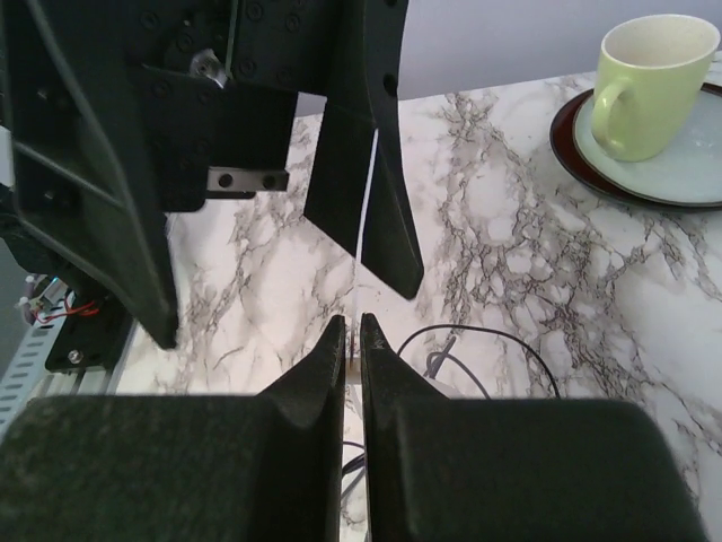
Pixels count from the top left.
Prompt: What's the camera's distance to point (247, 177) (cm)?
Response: 18.7 centimeters

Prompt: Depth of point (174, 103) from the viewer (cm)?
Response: 15.2 centimeters

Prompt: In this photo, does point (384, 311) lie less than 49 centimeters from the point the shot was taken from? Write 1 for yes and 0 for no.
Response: 1

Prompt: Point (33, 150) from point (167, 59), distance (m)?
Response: 0.053 meters

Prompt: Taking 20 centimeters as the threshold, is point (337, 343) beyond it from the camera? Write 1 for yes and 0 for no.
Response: 0

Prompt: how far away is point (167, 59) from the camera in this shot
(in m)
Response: 0.149 meters

